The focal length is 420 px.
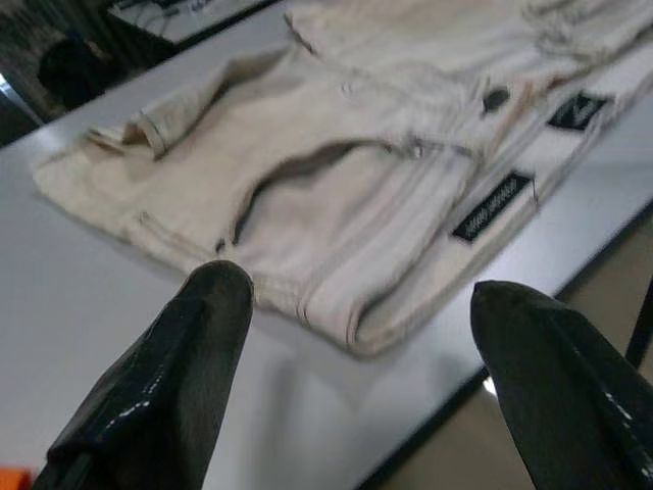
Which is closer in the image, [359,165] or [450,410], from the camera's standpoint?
[450,410]

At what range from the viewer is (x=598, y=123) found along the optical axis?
0.754 ft

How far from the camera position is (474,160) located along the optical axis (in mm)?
230

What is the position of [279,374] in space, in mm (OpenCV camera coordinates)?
(-23, 57, 183)

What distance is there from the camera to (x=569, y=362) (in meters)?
0.065

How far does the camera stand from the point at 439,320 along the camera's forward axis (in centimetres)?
17.7

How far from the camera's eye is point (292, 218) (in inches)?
9.34

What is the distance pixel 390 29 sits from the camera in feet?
1.401

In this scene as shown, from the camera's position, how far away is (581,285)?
0.574 feet

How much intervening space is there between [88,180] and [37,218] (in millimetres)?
57

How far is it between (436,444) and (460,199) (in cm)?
12.1

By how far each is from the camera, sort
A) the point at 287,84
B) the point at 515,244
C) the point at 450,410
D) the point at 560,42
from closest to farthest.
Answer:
1. the point at 450,410
2. the point at 515,244
3. the point at 560,42
4. the point at 287,84

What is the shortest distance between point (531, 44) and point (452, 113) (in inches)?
4.04

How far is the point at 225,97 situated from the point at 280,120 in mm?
86

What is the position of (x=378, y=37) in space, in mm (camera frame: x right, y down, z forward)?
(48, -211, 421)

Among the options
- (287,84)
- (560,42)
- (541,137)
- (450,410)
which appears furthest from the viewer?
(287,84)

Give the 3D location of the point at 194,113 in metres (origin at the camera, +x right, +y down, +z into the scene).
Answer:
(-0.125, -0.120, 0.382)

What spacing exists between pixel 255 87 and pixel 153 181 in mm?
136

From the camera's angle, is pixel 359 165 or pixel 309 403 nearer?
pixel 309 403

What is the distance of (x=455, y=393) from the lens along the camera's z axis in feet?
0.510

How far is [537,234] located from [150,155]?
32.7 cm

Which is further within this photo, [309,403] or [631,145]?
[631,145]

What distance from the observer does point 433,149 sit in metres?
0.245
